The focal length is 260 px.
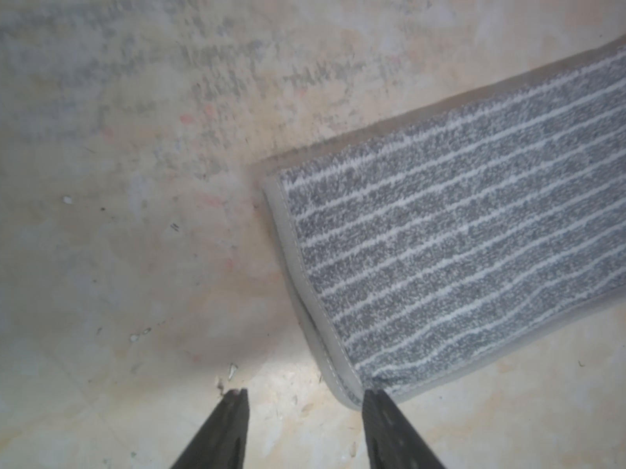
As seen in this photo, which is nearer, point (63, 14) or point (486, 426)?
point (63, 14)

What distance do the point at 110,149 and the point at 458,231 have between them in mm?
168

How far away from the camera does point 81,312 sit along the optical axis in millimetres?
107

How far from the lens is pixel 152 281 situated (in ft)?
0.373

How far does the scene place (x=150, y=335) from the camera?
4.49 inches

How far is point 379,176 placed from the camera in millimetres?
133

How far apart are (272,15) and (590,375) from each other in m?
0.268

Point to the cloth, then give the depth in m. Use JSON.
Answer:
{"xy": [483, 251], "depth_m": 0.145}

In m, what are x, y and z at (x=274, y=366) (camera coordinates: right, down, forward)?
(-0.019, 0.062, 0.128)

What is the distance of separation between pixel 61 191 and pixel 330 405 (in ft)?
0.511

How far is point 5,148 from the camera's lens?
3.93 inches

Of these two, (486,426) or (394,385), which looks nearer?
(394,385)

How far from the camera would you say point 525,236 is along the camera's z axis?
152 mm

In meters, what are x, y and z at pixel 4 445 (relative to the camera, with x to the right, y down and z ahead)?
(-0.133, 0.085, 0.101)

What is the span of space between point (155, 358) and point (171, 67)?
12.3 cm

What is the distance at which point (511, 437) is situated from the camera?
0.162m

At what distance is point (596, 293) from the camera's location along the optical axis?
170 millimetres
